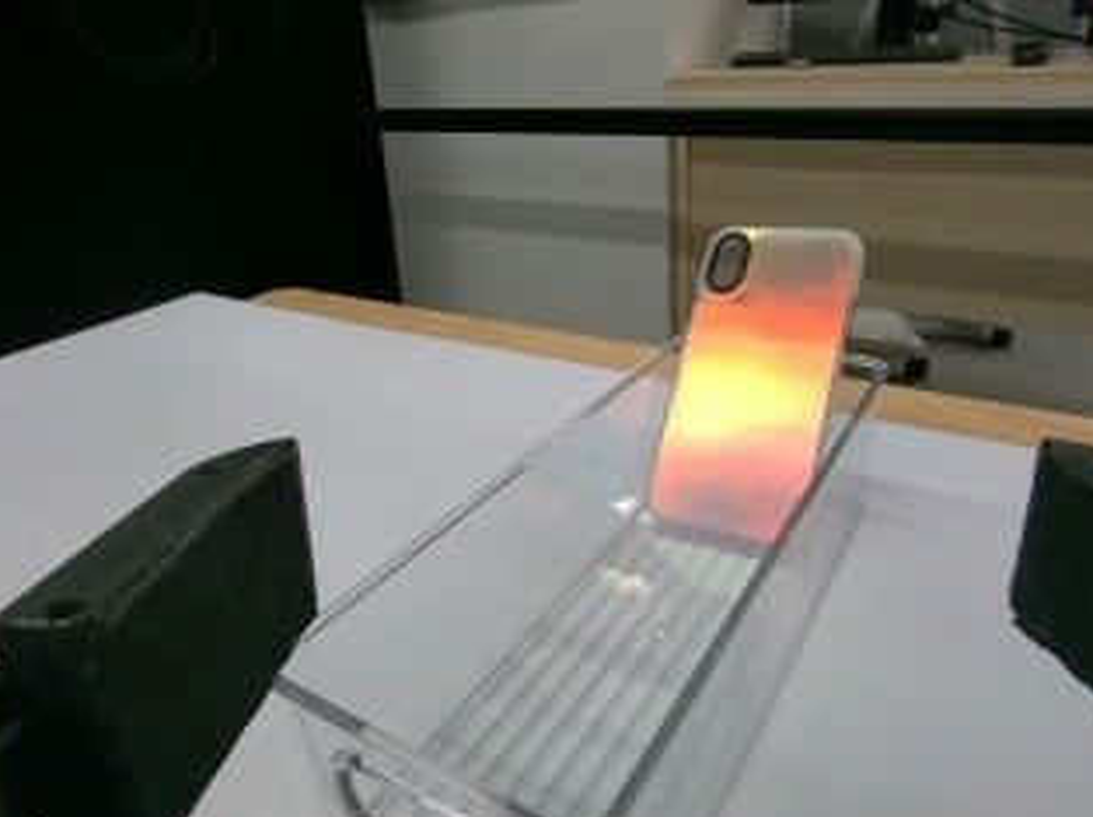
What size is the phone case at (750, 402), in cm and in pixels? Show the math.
Actual span ≈ 14.3 cm
Edges: (720, 531), (791, 228)
Span in pixels = √((791 - 720)² + (531 - 228)²) = 311 px
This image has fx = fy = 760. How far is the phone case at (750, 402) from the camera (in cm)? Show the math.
Distance from the camera = focal length × actual span / span in pixels = 760 × 14.3 / 311 = 34.9 cm
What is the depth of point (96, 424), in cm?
48.4
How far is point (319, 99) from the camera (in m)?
1.523
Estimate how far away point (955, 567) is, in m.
0.314
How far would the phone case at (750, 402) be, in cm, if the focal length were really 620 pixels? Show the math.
Distance from the camera = focal length × actual span / span in pixels = 620 × 14.3 / 311 = 28.5 cm
